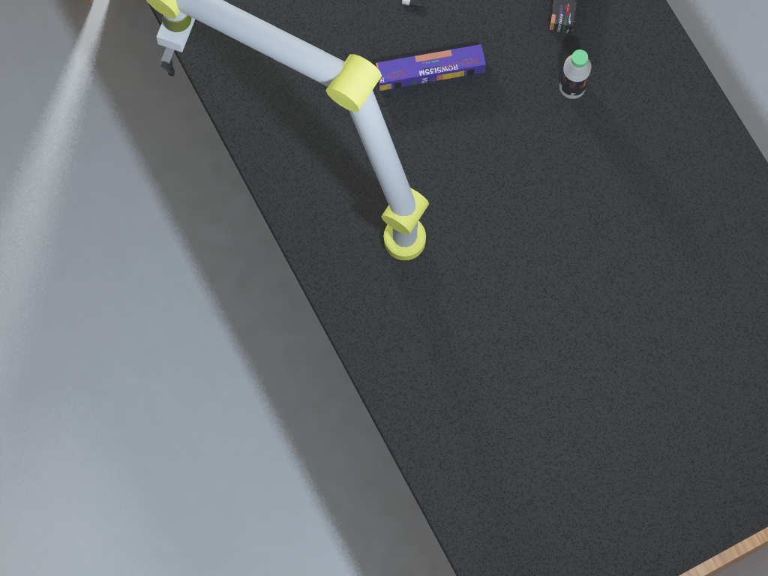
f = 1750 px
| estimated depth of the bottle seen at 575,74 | 11 ft |
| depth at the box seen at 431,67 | 11 ft |
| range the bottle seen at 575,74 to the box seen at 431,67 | 1 ft |
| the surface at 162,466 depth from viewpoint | 13 ft |
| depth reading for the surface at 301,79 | 11 ft |
